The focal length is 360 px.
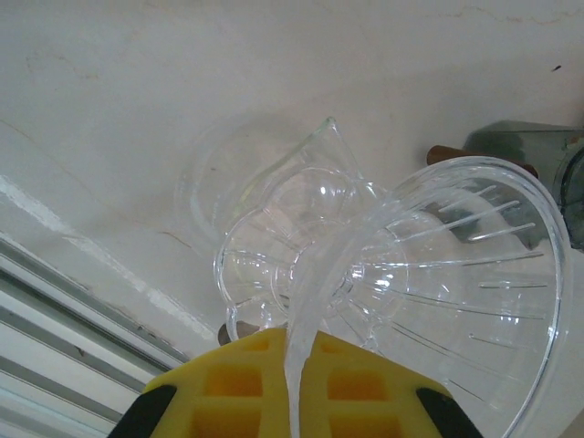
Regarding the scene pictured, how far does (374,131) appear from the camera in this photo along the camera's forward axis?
28.8cm

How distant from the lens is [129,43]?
0.22m

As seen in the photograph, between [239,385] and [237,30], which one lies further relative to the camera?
[237,30]

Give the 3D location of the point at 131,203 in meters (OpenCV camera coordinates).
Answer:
(-0.107, -0.011, 0.241)

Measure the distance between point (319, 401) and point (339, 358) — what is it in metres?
0.01

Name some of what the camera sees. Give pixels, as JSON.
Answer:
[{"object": "clear dripper", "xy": [455, 274]}]

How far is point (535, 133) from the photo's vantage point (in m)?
0.26

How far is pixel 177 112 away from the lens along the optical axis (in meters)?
0.24

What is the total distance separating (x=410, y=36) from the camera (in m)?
0.28

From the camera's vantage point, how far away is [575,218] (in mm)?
239

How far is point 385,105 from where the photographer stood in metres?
0.29

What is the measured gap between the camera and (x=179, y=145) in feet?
0.79

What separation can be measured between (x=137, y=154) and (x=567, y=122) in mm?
404

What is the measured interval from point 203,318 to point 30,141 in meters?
0.17

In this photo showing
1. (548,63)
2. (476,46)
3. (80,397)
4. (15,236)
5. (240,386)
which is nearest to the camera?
(240,386)

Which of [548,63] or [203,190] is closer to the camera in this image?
[203,190]

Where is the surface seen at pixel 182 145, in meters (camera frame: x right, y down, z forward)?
(-0.073, -0.050, 0.242)

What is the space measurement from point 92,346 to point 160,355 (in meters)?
0.05
